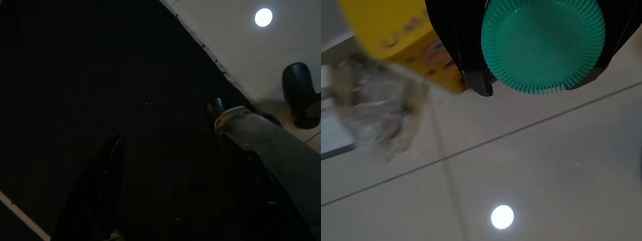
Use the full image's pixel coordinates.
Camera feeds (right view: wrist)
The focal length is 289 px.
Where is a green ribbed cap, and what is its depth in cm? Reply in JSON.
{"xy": [542, 28], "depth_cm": 6.6}
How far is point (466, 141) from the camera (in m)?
0.625
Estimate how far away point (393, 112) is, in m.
0.650
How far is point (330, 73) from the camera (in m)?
0.682
